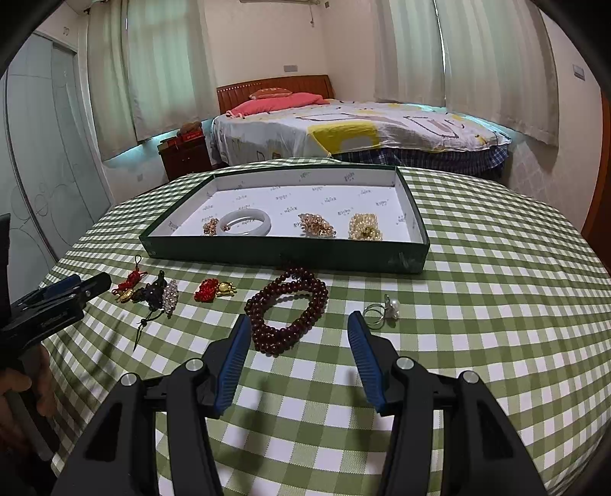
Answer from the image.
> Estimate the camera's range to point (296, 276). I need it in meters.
about 0.200 metres
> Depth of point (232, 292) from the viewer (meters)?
about 0.206 metres
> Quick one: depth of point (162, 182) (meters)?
about 2.173 metres
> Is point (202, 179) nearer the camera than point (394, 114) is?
yep
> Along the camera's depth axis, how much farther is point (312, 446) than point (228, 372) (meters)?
about 0.030 metres
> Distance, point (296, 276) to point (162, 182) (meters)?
about 2.625 metres
